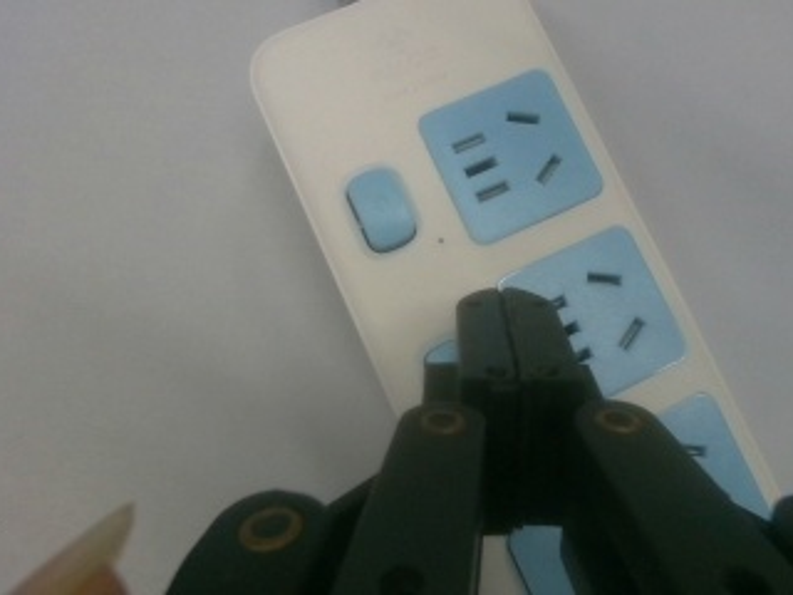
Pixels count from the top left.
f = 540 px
Depth to the power strip at (462, 192), please.
(A) 9 in
(B) 3 in
(C) 18 in
(D) 5 in
(D) 5 in
What's the z-distance of the blue switch at (377, 199) from the camera?
(A) 3 in
(B) 5 in
(B) 5 in
